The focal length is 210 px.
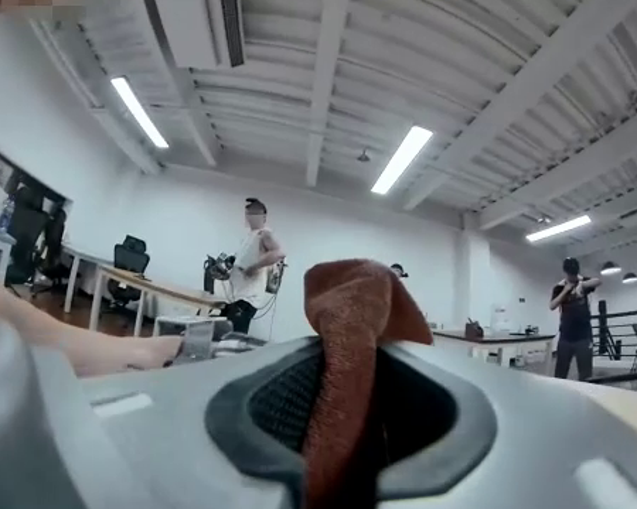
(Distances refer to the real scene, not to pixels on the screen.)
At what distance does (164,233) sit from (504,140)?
5.363 meters

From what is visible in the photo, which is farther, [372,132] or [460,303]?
[460,303]

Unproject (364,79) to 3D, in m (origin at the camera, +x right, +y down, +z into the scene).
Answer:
(0.410, -1.784, 1.729)

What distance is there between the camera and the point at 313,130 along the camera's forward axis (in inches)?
91.34

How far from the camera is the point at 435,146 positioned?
2.335m

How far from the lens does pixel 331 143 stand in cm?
284.6

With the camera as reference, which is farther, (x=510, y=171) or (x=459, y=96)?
(x=510, y=171)

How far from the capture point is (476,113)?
1.647 metres

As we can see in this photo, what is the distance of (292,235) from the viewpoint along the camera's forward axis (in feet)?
11.501

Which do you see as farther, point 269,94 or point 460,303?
point 460,303

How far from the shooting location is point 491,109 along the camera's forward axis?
1444 mm

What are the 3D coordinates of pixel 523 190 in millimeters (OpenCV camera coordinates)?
(3245, -988, 2369)

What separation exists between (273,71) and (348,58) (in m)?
0.858

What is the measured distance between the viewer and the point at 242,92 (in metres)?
2.214

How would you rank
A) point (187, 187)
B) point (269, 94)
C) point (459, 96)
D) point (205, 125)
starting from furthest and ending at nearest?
point (187, 187) → point (205, 125) → point (269, 94) → point (459, 96)

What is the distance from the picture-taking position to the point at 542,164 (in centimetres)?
182.8

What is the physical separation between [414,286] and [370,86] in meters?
3.069

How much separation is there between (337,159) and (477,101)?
2.144 m

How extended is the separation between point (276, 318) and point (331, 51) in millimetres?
3350

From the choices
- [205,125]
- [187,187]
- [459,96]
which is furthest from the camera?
[187,187]

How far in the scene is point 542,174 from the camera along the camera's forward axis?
1966mm

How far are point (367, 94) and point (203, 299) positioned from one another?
2597mm

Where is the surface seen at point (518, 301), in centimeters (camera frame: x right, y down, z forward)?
(421.2, 114.6, 334.9)
